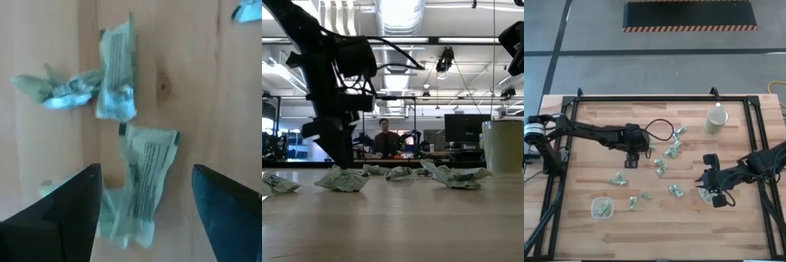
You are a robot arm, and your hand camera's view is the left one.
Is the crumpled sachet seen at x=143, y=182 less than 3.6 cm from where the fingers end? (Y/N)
Y
